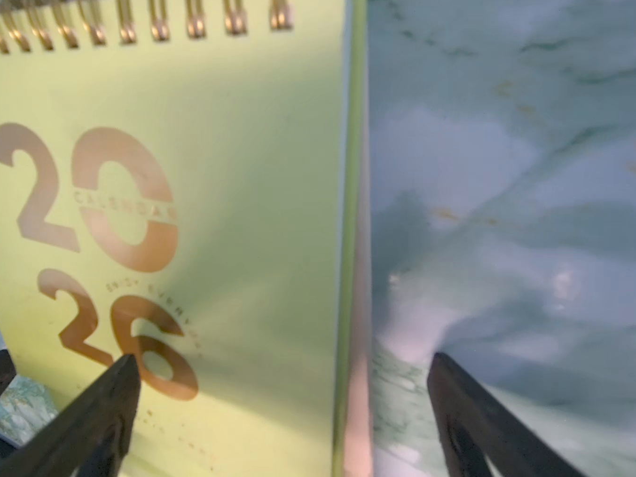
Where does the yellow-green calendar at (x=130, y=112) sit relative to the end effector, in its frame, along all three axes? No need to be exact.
3 cm to the left, 7 cm up, 1 cm forward
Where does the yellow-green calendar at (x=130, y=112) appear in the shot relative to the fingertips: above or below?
above
